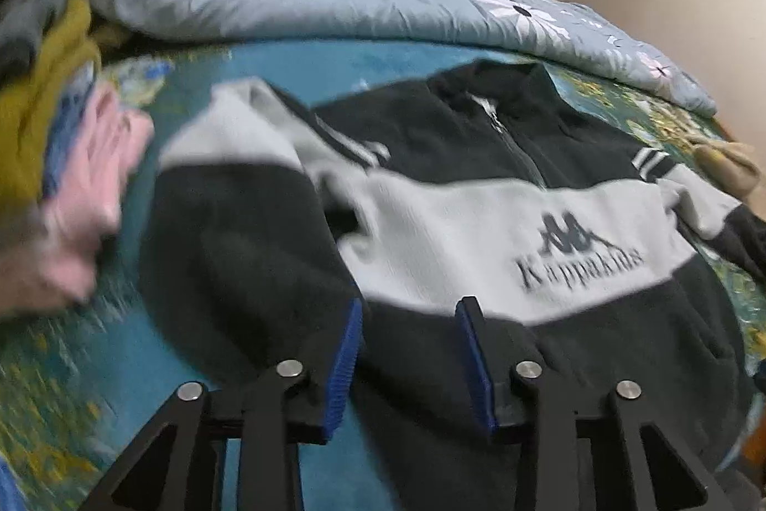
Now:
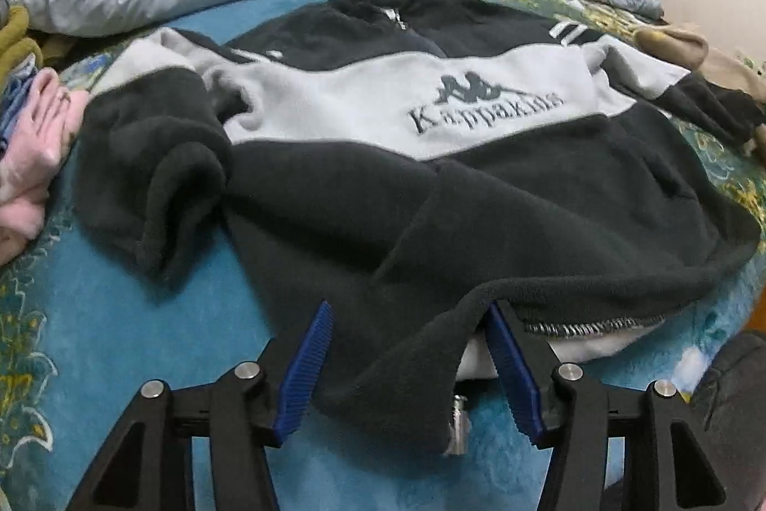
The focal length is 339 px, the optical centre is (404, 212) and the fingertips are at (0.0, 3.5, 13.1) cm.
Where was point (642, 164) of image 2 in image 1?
[695, 333]
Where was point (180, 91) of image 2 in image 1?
[293, 207]
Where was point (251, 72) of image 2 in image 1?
[367, 187]
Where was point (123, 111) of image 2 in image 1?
[217, 207]
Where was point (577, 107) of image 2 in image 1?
[653, 269]
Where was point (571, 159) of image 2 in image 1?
[642, 330]
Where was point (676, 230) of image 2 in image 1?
[708, 396]
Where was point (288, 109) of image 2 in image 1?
[404, 242]
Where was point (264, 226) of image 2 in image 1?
[381, 393]
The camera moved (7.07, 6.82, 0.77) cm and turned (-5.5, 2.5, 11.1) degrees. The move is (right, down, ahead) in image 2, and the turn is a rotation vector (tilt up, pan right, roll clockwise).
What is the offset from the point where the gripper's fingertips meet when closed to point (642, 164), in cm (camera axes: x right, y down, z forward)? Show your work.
Same point in image 1: (695, 333)
Lens distortion: too large to triangulate
Depth by eye ≈ 19.8 cm
Right of the camera ≈ 17.2 cm
Down from the camera ≈ -3.4 cm
From the fingertips = (right, down, depth) - fingertips = (17.2, -3.4, 19.8) - (0.0, 3.5, 13.1) = (17.2, -6.9, 6.7) cm
Is that point where the fingertips would close? no
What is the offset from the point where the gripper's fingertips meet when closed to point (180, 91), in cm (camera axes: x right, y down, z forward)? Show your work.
Same point in image 1: (293, 207)
Lens distortion: too large to triangulate
Depth by eye ≈ 16.7 cm
Right of the camera ≈ -14.0 cm
Down from the camera ≈ -7.5 cm
From the fingertips = (right, down, depth) - fingertips = (-14.0, -7.5, 16.7) - (0.0, 3.5, 13.1) = (-14.0, -11.0, 3.6) cm
Is that point where the fingertips would close? no
